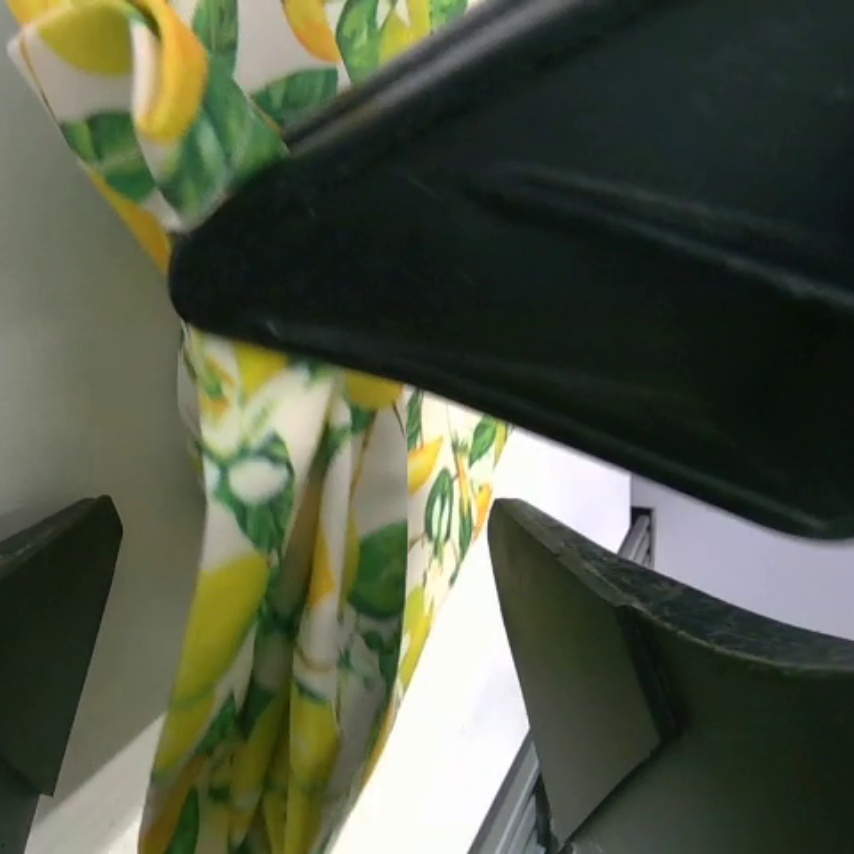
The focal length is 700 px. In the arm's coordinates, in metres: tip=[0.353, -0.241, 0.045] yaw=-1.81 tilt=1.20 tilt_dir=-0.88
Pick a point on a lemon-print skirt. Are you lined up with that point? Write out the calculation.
Lemon-print skirt: at (328, 550)
Where the gripper would land if it went straight down: (179, 501)
Offset right in the picture ~ -0.023 m (measured in the arm's xy plane; from this camera angle, the point appears right of the landing spot)
Offset up in the picture ~ -0.002 m
Picture right, in the arm's axes = (cos(yaw), sin(yaw)) = (cos(-1.81), sin(-1.81)) = (-0.237, -0.972)
Picture up, in the arm's axes = (-sin(yaw), cos(yaw)) = (0.972, -0.237)
Move = offset right * picture right + offset up * picture up = -0.023 * (-0.237, -0.972) + (-0.002) * (0.972, -0.237) = (0.004, 0.023) m
New position = tip + move = (0.353, -0.241) + (0.004, 0.023) = (0.357, -0.218) m
Length of the move = sqrt(0.004**2 + 0.023**2) = 0.023 m
Lined up (within 0.02 m)? 0.023 >= 0.02, so no
